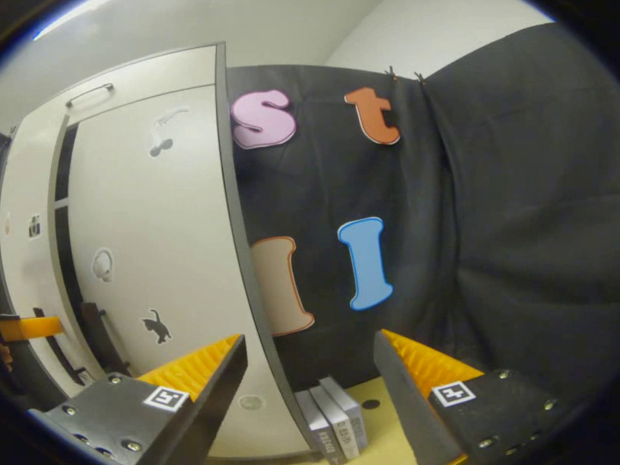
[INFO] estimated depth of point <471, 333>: 720mm.
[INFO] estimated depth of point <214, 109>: 303mm.
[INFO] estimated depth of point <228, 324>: 288mm.
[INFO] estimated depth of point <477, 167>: 677mm.
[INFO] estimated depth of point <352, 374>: 694mm.
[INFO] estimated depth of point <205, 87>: 301mm.
